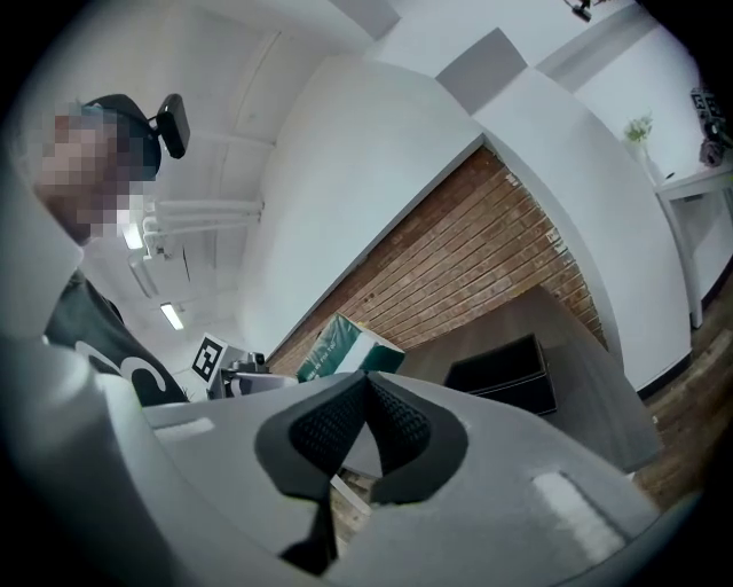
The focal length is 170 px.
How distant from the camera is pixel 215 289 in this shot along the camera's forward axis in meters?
2.638

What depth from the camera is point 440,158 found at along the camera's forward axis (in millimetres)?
628

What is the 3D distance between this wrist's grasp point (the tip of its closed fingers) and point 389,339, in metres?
1.129

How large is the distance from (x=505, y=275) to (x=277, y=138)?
2229 mm

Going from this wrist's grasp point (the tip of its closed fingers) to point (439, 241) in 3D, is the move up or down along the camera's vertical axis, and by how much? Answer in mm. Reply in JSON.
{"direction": "up", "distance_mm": 306}

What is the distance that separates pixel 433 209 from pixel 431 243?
0.595 ft

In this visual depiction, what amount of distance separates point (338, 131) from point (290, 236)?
0.923m

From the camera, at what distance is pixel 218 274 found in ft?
7.875

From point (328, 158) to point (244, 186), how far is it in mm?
1299

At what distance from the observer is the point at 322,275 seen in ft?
4.166

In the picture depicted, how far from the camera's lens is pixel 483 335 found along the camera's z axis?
60.4 centimetres

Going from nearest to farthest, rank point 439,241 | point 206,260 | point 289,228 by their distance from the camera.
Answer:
1. point 439,241
2. point 289,228
3. point 206,260

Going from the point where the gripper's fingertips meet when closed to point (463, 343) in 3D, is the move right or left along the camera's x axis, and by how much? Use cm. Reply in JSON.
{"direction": "right", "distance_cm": 41.4}

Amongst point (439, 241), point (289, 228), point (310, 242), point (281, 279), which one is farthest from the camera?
point (281, 279)

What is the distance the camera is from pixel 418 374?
0.663 meters

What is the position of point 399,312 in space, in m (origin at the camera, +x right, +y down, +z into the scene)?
(0.204, 0.146, 1.095)

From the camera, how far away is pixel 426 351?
2.798ft

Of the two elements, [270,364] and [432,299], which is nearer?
[432,299]

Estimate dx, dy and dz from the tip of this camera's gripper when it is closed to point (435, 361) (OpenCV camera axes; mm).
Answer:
(297, 252, 569)

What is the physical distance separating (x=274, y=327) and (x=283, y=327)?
0.302 m

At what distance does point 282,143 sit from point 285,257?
3.718 feet

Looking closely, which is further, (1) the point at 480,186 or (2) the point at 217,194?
(2) the point at 217,194

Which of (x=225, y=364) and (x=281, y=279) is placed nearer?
(x=225, y=364)

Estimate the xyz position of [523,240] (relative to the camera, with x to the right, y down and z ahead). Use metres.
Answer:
(0.698, -0.221, 0.601)

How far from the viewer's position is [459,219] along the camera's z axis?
0.761 m

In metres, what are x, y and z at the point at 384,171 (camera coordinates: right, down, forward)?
(0.088, -0.619, 0.802)

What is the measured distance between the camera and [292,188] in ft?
4.217
